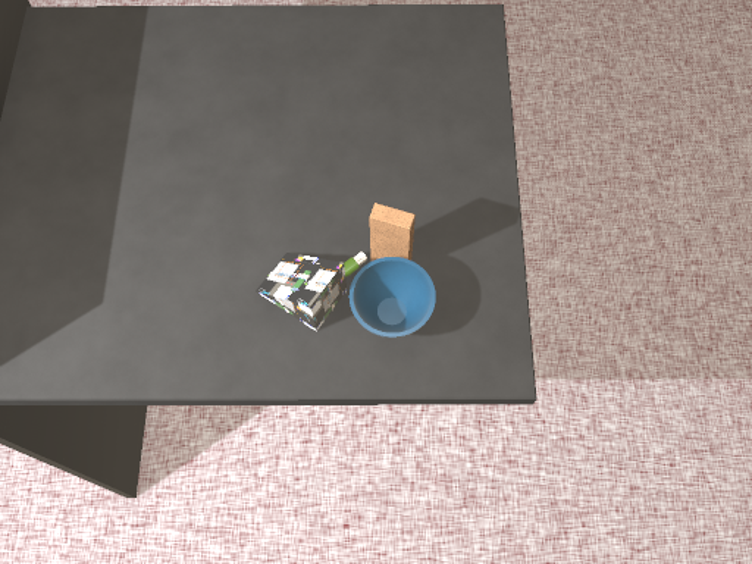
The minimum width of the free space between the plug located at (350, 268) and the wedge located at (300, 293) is 0.5 inches.
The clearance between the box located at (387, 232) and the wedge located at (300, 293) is 2.0 inches.
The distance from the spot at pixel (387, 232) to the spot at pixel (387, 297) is 4.1 inches.
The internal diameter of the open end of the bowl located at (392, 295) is 3.7 inches.
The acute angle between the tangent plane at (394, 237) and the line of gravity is 0°.
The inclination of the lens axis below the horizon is 67°.
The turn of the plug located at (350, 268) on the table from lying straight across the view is 40°.
